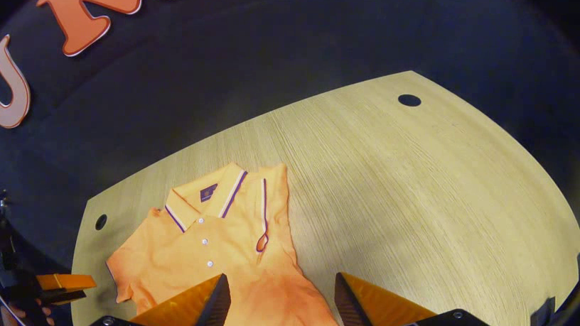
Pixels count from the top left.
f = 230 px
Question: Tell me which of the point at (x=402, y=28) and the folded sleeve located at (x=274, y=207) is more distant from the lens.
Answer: The farther one is the point at (x=402, y=28).

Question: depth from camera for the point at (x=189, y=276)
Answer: The depth is 27.1 centimeters.

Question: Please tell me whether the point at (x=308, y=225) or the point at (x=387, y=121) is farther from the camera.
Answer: The point at (x=387, y=121) is more distant.

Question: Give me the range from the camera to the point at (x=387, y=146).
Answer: Roughly 36.7 centimeters.

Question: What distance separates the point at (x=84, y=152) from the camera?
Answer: Looks like 40.6 centimeters.

